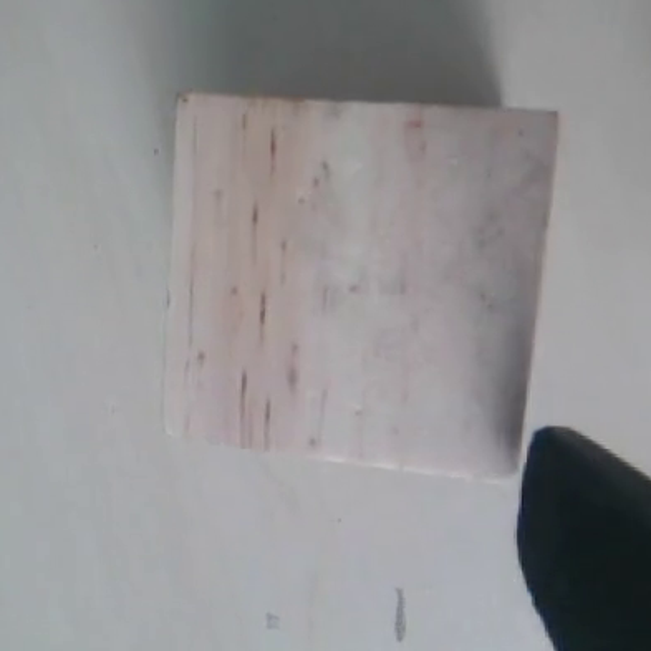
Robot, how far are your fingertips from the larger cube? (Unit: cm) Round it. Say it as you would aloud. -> four centimetres
